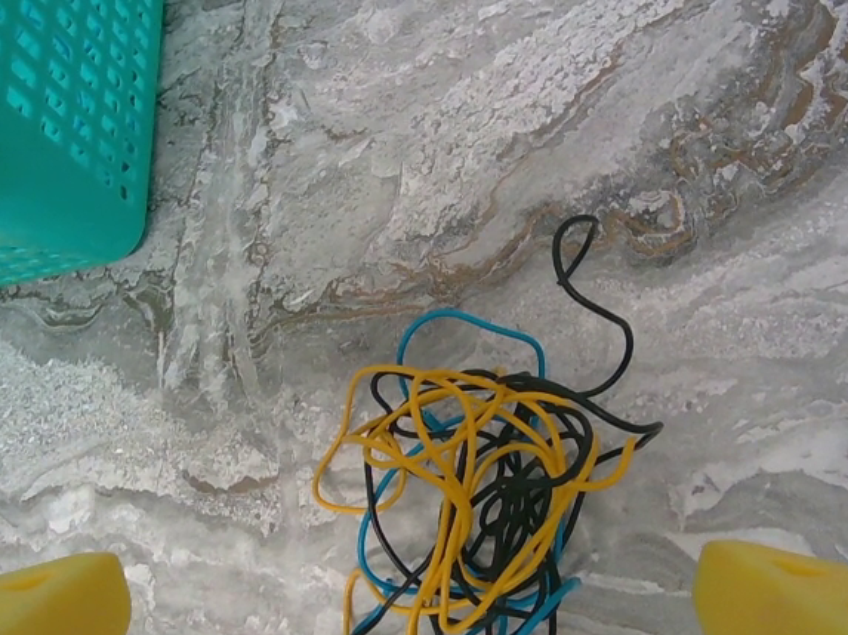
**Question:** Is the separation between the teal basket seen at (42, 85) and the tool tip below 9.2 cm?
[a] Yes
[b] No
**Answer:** [b]

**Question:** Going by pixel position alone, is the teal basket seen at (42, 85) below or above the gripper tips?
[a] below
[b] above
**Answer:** [b]

